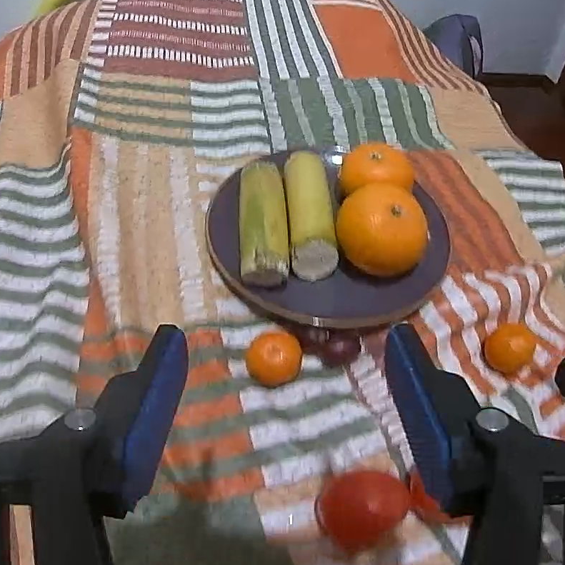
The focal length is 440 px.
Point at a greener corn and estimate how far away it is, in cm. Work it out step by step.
Pixel: (263, 225)
Edge pixels: (238, 223), (287, 222)
Size in pixels = sqrt((287 - 238)^2 + (223 - 222)^2) = 49 px
Physical size ≈ 3.4 cm
Distance from the camera = focal length * physical size / size in pixels = 440 * 3.4 / 49 = 30.5 cm
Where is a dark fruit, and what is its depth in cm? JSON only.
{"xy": [339, 346], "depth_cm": 27.4}
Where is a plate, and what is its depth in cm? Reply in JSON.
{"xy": [434, 262], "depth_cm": 32.5}
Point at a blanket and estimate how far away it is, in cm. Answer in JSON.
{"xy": [16, 219], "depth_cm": 31.7}
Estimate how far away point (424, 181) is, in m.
0.412
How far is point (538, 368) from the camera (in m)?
0.271
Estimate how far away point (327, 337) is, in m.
0.275
